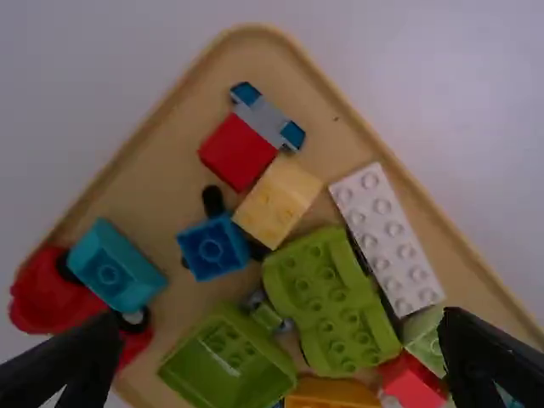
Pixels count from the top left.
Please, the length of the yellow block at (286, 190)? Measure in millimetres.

Approximately 48 mm.

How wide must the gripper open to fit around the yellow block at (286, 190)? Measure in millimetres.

Approximately 31 mm.

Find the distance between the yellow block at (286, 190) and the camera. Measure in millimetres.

Approximately 187 mm.

